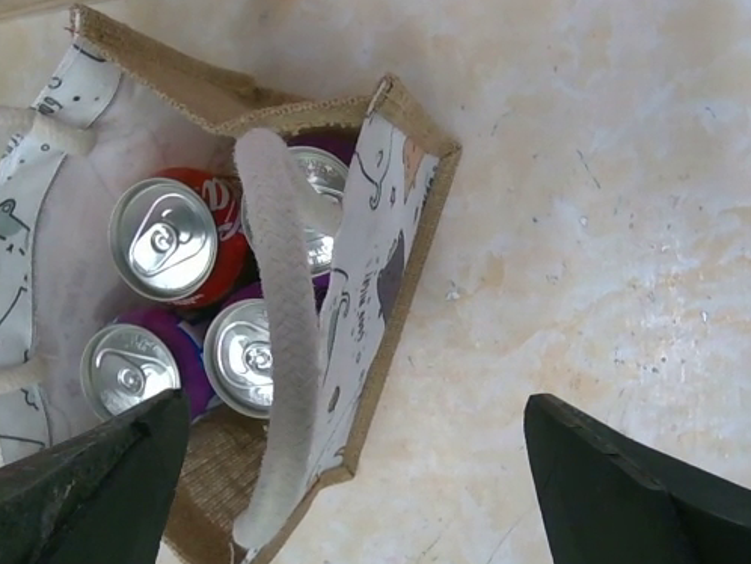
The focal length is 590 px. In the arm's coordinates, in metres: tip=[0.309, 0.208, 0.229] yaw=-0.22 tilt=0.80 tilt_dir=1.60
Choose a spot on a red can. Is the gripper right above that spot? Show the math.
Red can: at (180, 245)
Spot straight below the gripper: (357, 406)
Error right in the picture ≈ -0.106 m
Error up in the picture ≈ 0.043 m
Picture right, in the arm's axes = (cos(yaw), sin(yaw)) = (cos(-0.22), sin(-0.22)) = (0.976, -0.218)
Picture up, in the arm's axes = (-sin(yaw), cos(yaw)) = (0.218, 0.976)
Move = error right × picture right + error up × picture up = -0.106 × (0.976, -0.218) + 0.043 × (0.218, 0.976) = (-0.094, 0.065) m
Target = tip + move = (0.309, 0.208) + (-0.094, 0.065) = (0.215, 0.273) m
Distance to move = √((-0.094)² + 0.065²) = 0.114 m
Lined up (within 0.02 m)? 0.114 ≥ 0.02, so no
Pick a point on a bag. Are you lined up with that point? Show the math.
Bag: at (125, 101)
Spot straight below the gripper: (357, 406)
Error right in the picture ≈ -0.125 m
Error up in the picture ≈ 0.103 m
Picture right, in the arm's axes = (cos(yaw), sin(yaw)) = (cos(-0.22), sin(-0.22)) = (0.976, -0.218)
Picture up, in the arm's axes = (-sin(yaw), cos(yaw)) = (0.218, 0.976)
Move = error right × picture right + error up × picture up = -0.125 × (0.976, -0.218) + 0.103 × (0.218, 0.976) = (-0.100, 0.128) m
Target = tip + move = (0.309, 0.208) + (-0.100, 0.128) = (0.209, 0.336) m
Distance to move = √((-0.100)² + 0.128²) = 0.162 m
Lined up (within 0.02 m)? 0.162 ≥ 0.02, so no
